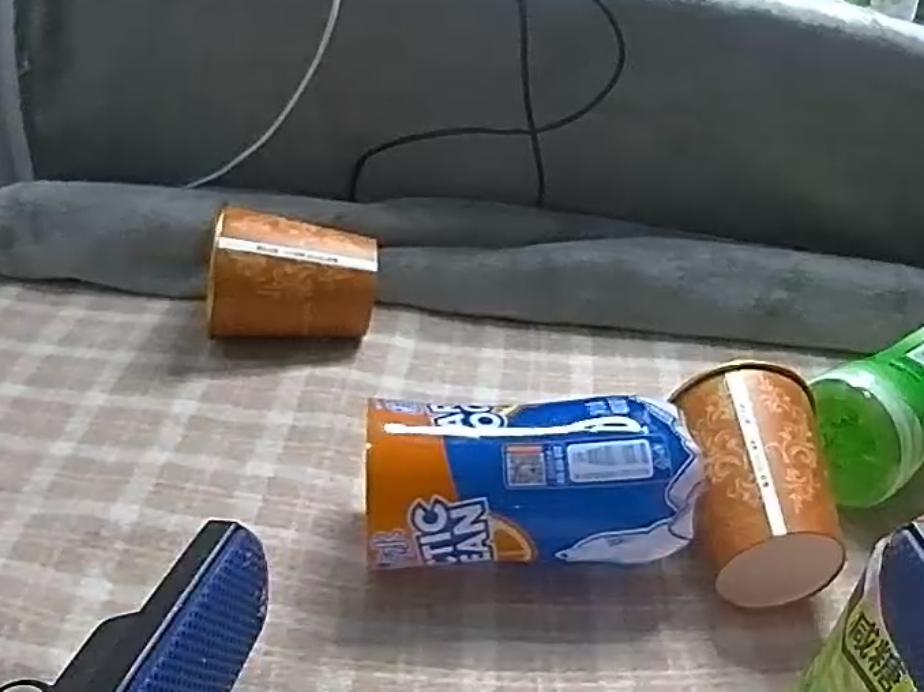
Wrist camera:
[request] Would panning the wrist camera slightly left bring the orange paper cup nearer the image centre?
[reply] No
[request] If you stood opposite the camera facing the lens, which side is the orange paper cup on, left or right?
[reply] Left
